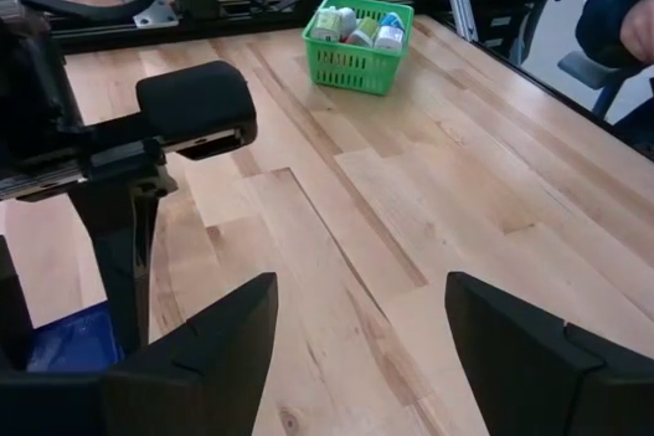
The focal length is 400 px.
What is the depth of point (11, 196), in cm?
15.4
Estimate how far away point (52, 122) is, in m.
0.141
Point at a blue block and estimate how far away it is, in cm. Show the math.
Position in the image: (75, 339)
Edge pixels: (29, 356), (113, 333)
Apparent size = sqrt((113 - 29)^2 + (356 - 333)^2) = 87 px
Physical size ≈ 3.2 cm
Distance = focal length * physical size / apparent size = 400 * 3.2 / 87 = 14.7 cm
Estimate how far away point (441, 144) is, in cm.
40.8
